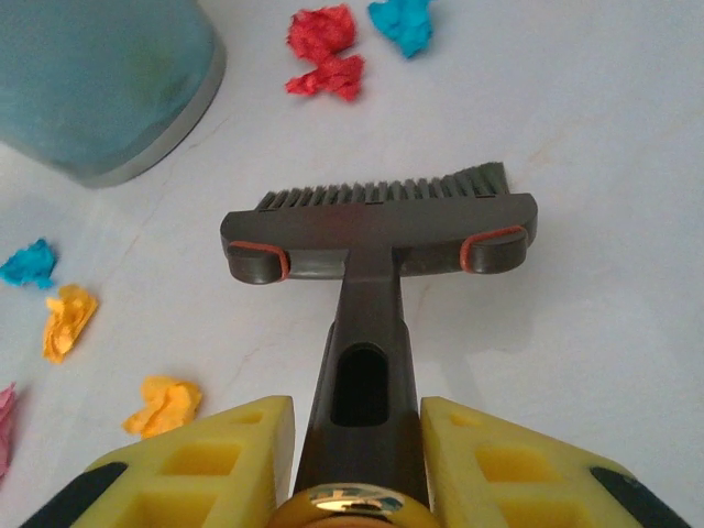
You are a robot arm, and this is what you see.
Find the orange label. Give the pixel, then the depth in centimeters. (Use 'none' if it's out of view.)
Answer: none
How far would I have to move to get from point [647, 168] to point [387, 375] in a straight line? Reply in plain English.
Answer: The estimated distance from point [387, 375] to point [647, 168] is 20.9 centimeters.
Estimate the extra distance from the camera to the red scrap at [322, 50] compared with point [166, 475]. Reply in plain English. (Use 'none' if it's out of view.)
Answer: The distance from the camera to the red scrap at [322, 50] minus the distance to point [166, 475] comes out to 27.5 centimeters.
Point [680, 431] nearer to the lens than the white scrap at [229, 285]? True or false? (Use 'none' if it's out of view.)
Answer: none
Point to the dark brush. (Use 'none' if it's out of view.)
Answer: [380, 226]
